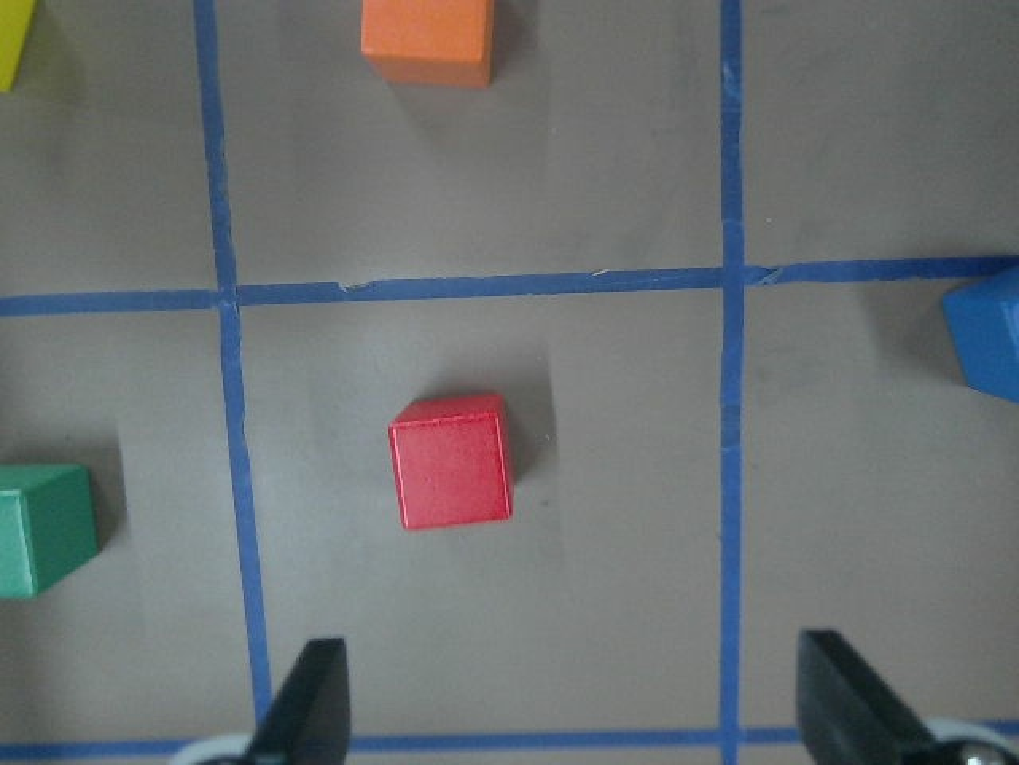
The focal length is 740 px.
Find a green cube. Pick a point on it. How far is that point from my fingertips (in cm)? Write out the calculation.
Where the fingertips would meet: pixel (567, 649), depth ≈ 16.0 cm
Green cube: pixel (48, 521), depth ≈ 34.2 cm
Forward = object depth − fingertip depth = 34.2 − 16.0 = 18.2 cm
Right of the fingertips ≈ -22.7 cm
Down from the fingertips ≈ 0.7 cm
Distance = √(forward² + right² + down²) = √(18.2² + (-22.7)² + 0.7²) = 29.1 cm
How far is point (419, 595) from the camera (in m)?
0.382
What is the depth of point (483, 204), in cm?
35.2
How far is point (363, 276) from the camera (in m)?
0.358
